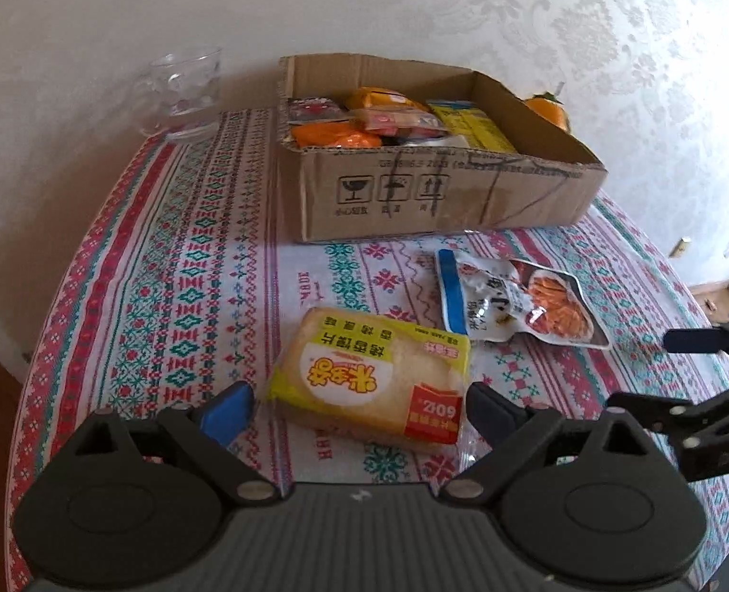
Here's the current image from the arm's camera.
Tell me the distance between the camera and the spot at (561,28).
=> 34.7 centimetres
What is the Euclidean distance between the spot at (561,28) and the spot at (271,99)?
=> 43.0 centimetres
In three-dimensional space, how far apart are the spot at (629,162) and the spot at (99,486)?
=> 86.3 centimetres
